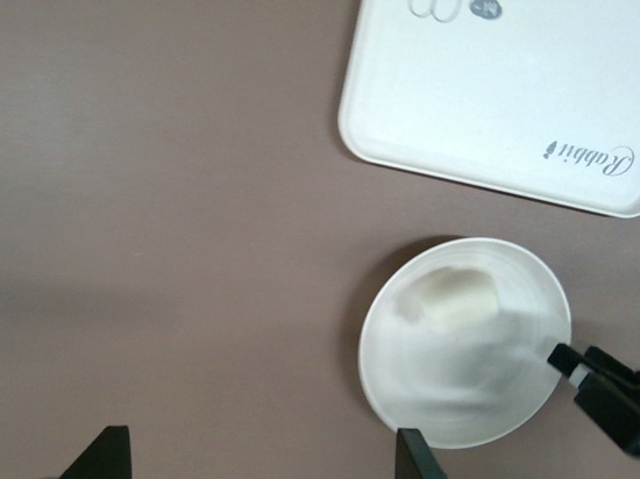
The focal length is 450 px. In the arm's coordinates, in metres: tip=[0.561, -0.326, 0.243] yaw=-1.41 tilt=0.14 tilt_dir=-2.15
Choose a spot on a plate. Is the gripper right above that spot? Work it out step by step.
Plate: at (464, 384)
Going straight down, the gripper lands at: (251, 306)
Offset right in the image ≈ 0.202 m
Offset up in the image ≈ -0.084 m
Image right, in the arm's axes = (cos(yaw), sin(yaw)) = (cos(-1.41), sin(-1.41)) = (0.160, -0.987)
Image up, in the arm's axes = (-sin(yaw), cos(yaw)) = (0.987, 0.160)
Move = offset right × image right + offset up × image up = 0.202 × (0.160, -0.987) + (-0.084) × (0.987, 0.160) = (-0.051, -0.213) m
Goal = tip + move = (0.561, -0.326) + (-0.051, -0.213) = (0.510, -0.539) m
Distance to move = √((-0.051)² + (-0.213)²) = 0.219 m
Lined up (within 0.02 m)? 0.219 ≥ 0.02, so no
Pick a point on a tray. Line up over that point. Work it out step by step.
Tray: at (528, 99)
Going straight down, the gripper lands at: (251, 306)
Offset right in the image ≈ 0.240 m
Offset up in the image ≈ 0.173 m
Image right, in the arm's axes = (cos(yaw), sin(yaw)) = (cos(-1.41), sin(-1.41)) = (0.160, -0.987)
Image up, in the arm's axes = (-sin(yaw), cos(yaw)) = (0.987, 0.160)
Move = offset right × image right + offset up × image up = 0.240 × (0.160, -0.987) + 0.173 × (0.987, 0.160) = (0.209, -0.209) m
Goal = tip + move = (0.561, -0.326) + (0.209, -0.209) = (0.770, -0.535) m
Distance to move = √(0.209² + (-0.209)²) = 0.296 m
Already lined up (within 0.02 m)? 0.296 ≥ 0.02, so no
